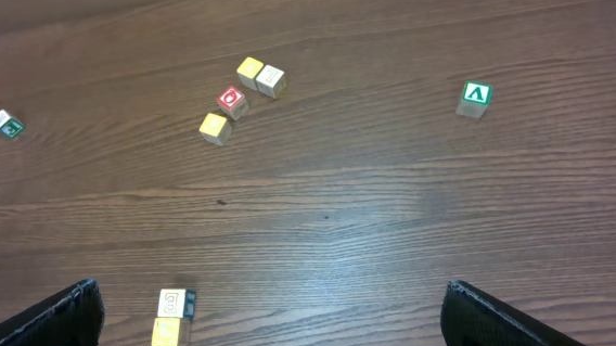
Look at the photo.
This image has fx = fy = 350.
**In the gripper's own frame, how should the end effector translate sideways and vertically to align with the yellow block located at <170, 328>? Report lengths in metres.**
It's 0.109 metres left and 0.243 metres down.

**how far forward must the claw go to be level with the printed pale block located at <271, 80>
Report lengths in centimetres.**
Roughly 41.9 centimetres.

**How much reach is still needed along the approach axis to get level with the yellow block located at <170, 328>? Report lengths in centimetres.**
About 20.2 centimetres, forward only.

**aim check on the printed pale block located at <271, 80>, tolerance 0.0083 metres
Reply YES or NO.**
NO

